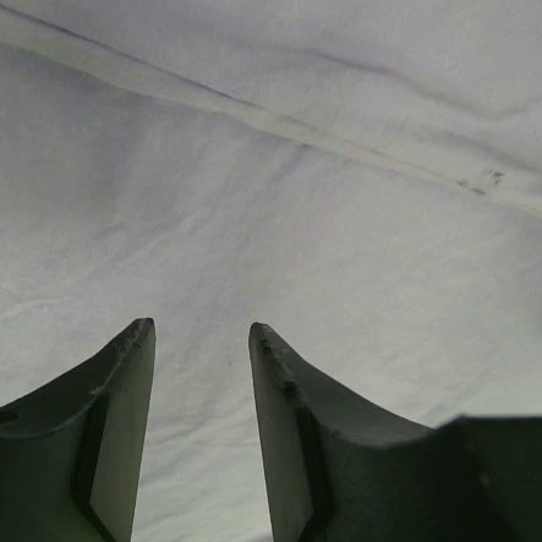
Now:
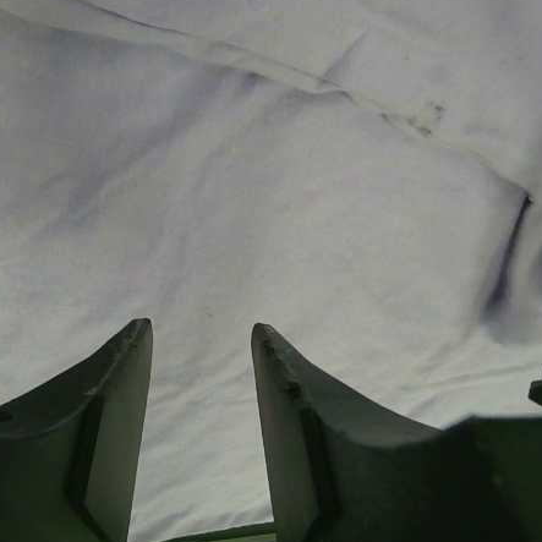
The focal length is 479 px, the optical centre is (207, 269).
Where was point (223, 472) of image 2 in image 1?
[218, 507]
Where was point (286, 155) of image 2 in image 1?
[324, 224]
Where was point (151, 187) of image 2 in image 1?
[196, 244]
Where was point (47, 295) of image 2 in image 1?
[84, 334]
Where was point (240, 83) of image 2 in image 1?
[292, 157]
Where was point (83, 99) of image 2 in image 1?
[148, 160]
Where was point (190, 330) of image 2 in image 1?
[210, 376]
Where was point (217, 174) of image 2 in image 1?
[258, 236]
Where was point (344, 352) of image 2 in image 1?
hidden
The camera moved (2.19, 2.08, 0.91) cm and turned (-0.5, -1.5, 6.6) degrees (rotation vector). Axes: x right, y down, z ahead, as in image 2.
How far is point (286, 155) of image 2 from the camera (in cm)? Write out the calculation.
In image 1: (324, 224)
Lens distortion: small
Without the rotation = (324, 224) rotated by (0.5, 1.5, -6.6) degrees = (331, 205)
Shift in y = 205 − 155 = 50 px
Pixels from centre = 205 − 269 = -64 px
Depth = (focal length × move down − pixels from centre × move ahead) ÷ shift = (479 × 2.08 − (-64) × 0.91) ÷ 50 = (996.32 − (-58.24)) ÷ 50 = 1054.56 ÷ 50 = 21.1 cm
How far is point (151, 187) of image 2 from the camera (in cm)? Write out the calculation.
In image 1: (196, 244)
Lens distortion: small
Without the rotation = (196, 244) rotated by (0.5, 1.5, -6.6) degrees = (205, 241)
Shift in x = 205 − 151 = 54 px
Pixels from centre = 205 − 207 = -2 px
Depth = (focal length × move right − pixels from centre × move ahead) ÷ shift = (479 × 2.19 − (-2) × 0.91) ÷ 54 = (1049.01 − (-1.82)) ÷ 54 = 1050.83 ÷ 54 = 19.5 cm
